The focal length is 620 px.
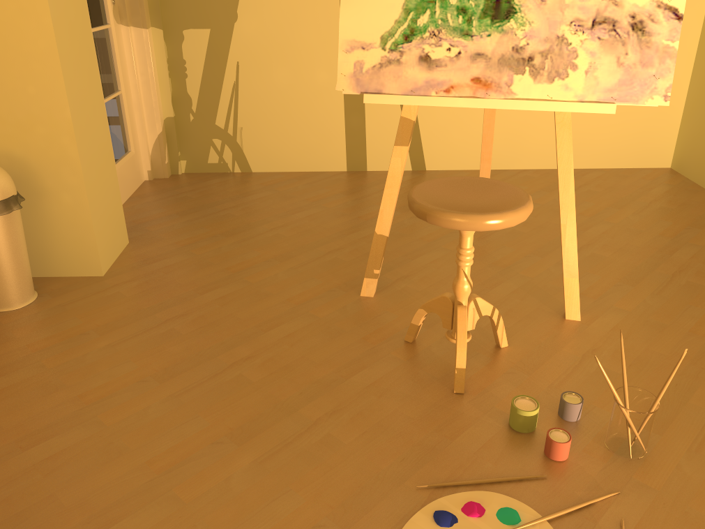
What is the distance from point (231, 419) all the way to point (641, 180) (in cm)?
290

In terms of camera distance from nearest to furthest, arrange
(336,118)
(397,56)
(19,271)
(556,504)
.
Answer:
(556,504)
(397,56)
(19,271)
(336,118)

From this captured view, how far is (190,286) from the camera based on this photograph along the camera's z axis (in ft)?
7.96

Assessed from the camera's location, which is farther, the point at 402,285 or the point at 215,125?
the point at 215,125

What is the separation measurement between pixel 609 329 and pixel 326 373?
99 cm

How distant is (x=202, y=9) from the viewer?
338 cm

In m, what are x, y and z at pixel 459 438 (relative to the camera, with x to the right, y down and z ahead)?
(0.28, 0.46, 1.64)

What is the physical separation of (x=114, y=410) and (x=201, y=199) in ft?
5.83

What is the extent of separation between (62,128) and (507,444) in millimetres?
1861

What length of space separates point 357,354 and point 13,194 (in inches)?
52.2

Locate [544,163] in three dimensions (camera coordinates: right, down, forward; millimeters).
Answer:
(1175, -617, 3790)

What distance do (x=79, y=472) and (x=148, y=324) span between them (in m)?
0.70

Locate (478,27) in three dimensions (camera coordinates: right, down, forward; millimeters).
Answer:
(399, -753, 1968)

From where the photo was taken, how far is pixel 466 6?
77.3 inches

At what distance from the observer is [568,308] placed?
2.17 m

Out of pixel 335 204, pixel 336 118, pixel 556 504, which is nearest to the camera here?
pixel 556 504

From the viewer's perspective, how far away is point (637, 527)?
1374 millimetres

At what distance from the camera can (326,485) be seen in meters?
1.49

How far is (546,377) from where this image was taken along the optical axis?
188cm

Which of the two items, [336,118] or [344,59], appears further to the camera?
[336,118]

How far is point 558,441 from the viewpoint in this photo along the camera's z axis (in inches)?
60.9

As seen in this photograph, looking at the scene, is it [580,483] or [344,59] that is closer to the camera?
[580,483]

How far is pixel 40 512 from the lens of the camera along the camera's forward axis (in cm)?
142
